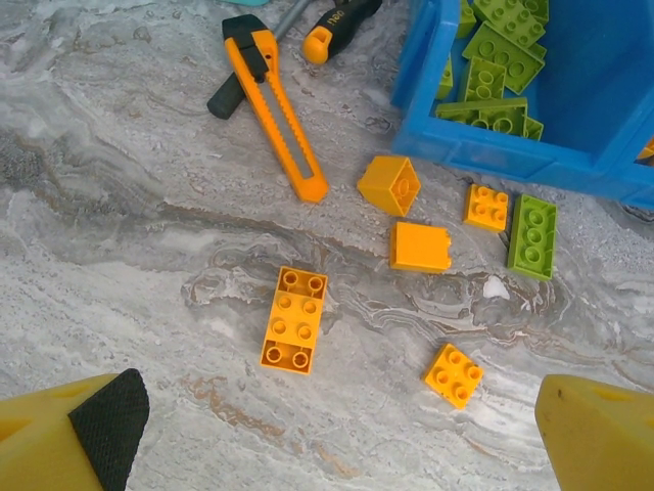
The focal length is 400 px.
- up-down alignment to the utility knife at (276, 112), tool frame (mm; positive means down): -33
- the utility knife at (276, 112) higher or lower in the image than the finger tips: higher
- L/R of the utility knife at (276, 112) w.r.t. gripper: left
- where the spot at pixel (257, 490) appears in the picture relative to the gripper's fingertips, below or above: below
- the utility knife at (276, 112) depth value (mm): 301
